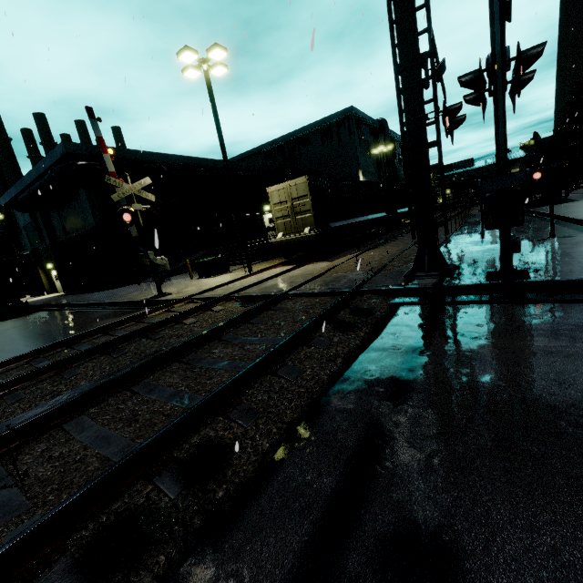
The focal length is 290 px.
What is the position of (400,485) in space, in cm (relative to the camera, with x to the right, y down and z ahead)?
(81, 144, 218)

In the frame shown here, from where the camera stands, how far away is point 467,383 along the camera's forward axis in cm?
319

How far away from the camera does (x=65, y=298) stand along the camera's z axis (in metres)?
22.6

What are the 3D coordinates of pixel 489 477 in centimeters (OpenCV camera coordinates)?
(143, 134, 210)

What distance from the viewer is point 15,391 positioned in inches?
201

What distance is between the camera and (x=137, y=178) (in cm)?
2519

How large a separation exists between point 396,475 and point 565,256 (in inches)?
282

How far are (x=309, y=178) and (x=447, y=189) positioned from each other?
71.3 meters

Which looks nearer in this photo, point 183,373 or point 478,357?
point 478,357

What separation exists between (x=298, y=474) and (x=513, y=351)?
3082 millimetres

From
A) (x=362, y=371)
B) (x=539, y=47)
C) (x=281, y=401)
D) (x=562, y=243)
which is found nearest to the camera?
(x=281, y=401)

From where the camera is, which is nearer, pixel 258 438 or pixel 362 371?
pixel 258 438

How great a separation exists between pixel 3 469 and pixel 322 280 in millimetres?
7797

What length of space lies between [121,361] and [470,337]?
646 centimetres

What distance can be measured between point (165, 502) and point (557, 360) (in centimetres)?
423

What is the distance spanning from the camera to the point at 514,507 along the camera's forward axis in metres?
1.87

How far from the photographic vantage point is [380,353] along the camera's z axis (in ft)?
14.0

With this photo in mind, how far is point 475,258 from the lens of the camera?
8164mm

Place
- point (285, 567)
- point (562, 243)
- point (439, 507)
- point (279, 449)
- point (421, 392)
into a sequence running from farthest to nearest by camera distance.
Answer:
point (562, 243)
point (421, 392)
point (279, 449)
point (439, 507)
point (285, 567)

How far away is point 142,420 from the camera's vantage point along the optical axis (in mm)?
3572

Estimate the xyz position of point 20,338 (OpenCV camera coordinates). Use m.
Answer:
(-10.28, 1.78, 11.06)

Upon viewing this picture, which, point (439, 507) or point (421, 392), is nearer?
point (439, 507)

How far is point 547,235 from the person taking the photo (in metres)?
11.6
